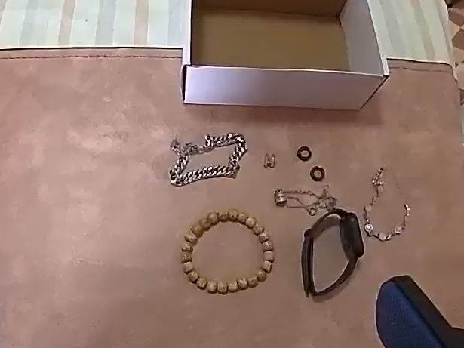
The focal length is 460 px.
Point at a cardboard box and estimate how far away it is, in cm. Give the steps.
Location: (270, 35)
Edge pixels: (186, 32), (377, 41)
Apparent size = sqrt((377 - 186)^2 + (41 - 32)^2) = 191 px
True size ≈ 19.5 cm
Distance from the camera = focal length * true size / apparent size = 460 * 19.5 / 191 = 47.0 cm
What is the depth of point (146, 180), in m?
0.412
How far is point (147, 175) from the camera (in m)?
0.414
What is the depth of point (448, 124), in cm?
44.5
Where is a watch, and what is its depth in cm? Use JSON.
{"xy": [350, 229], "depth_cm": 38.5}
